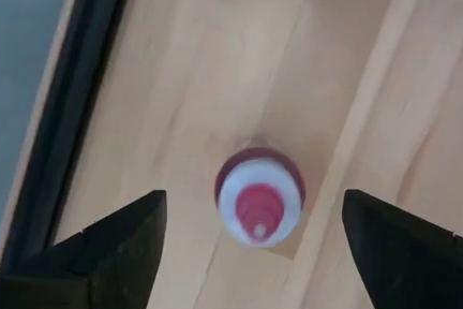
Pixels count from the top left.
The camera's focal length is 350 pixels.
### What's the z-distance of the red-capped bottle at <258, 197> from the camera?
0.11 m

